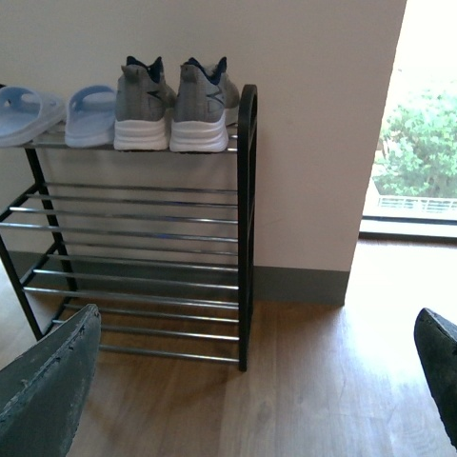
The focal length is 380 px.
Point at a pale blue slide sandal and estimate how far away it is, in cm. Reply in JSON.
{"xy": [89, 121], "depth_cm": 58.8}
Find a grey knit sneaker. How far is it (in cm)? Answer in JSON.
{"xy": [208, 97], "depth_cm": 53.6}
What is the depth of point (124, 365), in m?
0.87
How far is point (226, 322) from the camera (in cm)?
94.2
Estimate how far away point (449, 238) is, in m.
1.25
